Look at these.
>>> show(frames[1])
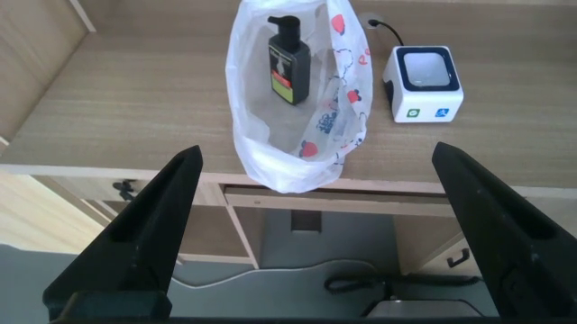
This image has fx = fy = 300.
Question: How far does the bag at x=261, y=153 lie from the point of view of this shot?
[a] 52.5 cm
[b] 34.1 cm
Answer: [b]

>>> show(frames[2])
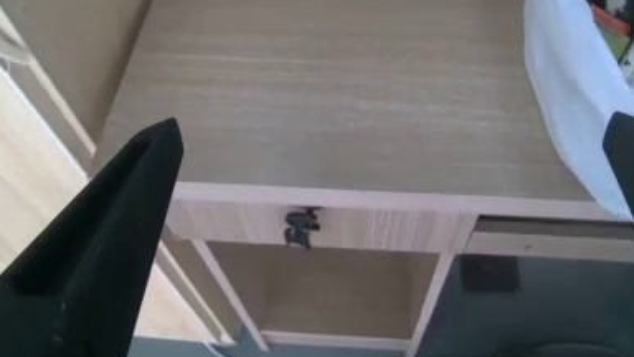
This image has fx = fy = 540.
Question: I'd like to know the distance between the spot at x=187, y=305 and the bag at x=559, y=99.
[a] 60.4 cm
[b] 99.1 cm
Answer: [a]

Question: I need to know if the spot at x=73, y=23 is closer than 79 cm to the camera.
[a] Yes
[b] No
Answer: [a]

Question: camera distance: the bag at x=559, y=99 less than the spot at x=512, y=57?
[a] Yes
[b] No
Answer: [a]

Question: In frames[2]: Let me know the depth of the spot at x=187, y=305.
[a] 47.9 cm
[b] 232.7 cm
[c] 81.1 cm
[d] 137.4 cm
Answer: [c]

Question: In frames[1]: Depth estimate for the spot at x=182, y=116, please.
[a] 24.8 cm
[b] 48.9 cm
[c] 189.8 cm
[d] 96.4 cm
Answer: [b]

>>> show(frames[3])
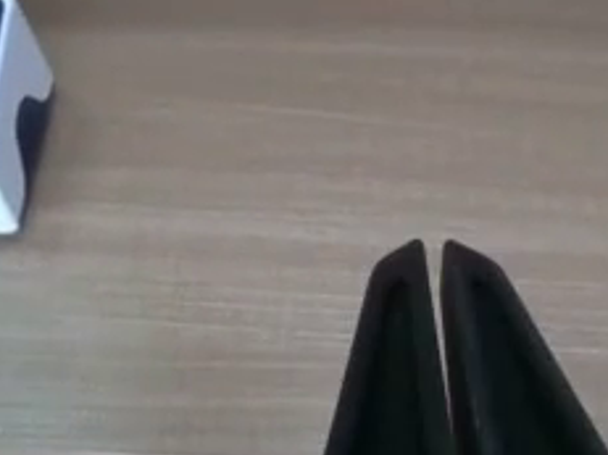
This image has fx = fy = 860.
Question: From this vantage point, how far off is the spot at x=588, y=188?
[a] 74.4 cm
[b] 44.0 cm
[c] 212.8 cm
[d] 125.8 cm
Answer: [b]

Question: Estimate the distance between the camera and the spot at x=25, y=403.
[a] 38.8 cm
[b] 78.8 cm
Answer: [a]

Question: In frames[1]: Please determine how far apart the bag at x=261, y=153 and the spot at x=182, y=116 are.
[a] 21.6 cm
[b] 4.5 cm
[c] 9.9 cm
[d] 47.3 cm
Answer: [a]

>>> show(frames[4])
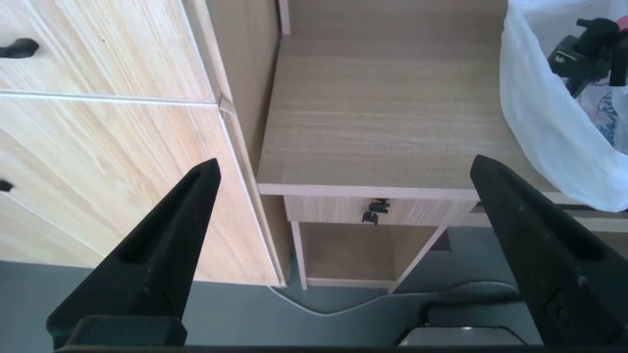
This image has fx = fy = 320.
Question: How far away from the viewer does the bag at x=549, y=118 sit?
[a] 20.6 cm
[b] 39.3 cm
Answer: [b]

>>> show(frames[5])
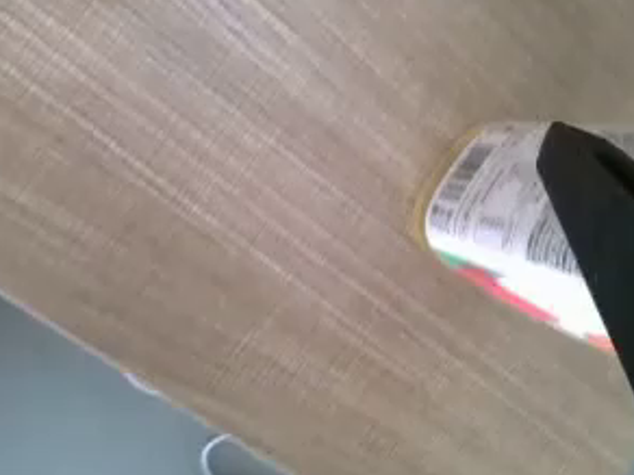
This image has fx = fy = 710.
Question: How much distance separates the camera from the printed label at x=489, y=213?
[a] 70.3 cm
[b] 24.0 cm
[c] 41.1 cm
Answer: [b]

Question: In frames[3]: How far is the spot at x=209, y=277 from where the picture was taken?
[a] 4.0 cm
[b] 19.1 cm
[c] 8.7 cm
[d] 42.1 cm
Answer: [d]

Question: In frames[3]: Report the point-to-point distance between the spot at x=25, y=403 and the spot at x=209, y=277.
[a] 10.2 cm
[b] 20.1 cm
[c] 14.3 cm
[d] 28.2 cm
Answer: [a]

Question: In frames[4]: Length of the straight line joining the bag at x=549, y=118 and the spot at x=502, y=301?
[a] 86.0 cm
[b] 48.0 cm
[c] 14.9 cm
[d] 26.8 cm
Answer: [a]

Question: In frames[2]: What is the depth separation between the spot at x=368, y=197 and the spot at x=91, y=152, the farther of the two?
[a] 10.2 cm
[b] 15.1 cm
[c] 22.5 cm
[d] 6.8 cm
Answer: [d]

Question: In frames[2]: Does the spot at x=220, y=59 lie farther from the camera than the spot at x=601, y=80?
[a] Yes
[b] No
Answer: [a]

